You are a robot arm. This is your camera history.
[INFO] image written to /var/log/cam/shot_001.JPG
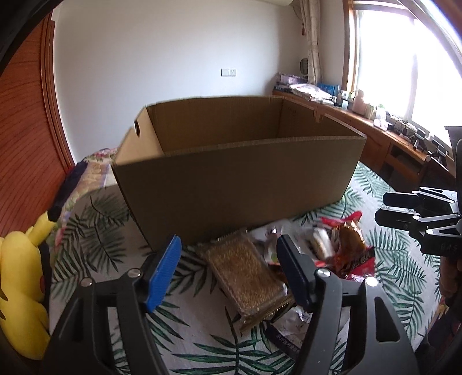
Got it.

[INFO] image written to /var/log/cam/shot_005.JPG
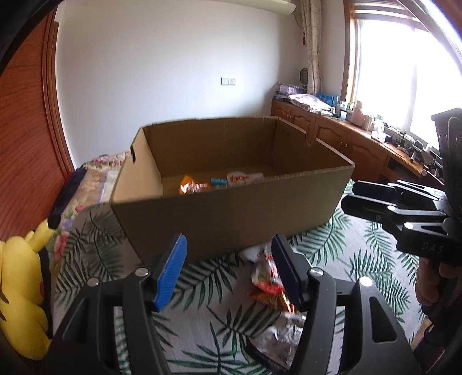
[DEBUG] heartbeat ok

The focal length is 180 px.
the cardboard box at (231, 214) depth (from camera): 0.176 metres
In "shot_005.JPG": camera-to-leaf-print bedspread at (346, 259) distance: 0.219 metres
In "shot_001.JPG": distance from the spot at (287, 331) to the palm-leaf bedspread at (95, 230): 0.276 metres
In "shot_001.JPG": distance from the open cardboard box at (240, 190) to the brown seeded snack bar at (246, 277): 0.083 metres
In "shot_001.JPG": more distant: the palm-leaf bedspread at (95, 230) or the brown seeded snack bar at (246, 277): the palm-leaf bedspread
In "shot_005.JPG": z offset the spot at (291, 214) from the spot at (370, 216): 0.106 metres
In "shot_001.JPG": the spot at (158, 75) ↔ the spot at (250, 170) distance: 1.841 metres
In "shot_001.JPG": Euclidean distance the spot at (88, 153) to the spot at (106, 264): 2.083 metres
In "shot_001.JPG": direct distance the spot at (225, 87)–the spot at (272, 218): 1.924 metres
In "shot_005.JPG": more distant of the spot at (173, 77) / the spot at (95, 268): the spot at (173, 77)
